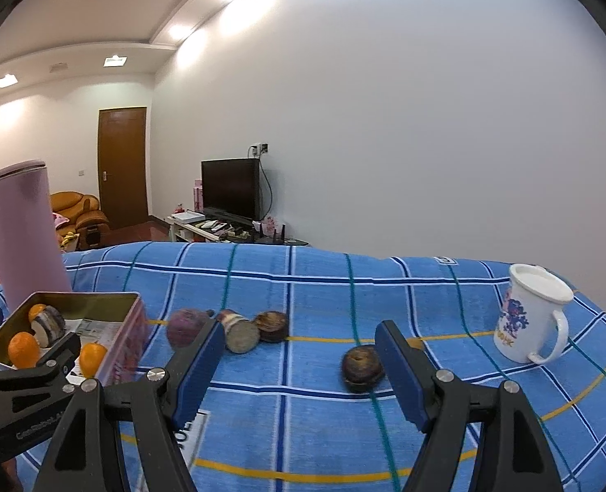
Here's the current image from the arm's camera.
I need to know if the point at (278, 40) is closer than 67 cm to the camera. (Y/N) N
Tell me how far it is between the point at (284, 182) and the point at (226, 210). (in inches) 23.5
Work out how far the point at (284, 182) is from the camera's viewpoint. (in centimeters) 171.1
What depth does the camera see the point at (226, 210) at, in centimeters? 199.8
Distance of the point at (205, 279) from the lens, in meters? 0.313
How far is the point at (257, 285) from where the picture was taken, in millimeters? 312
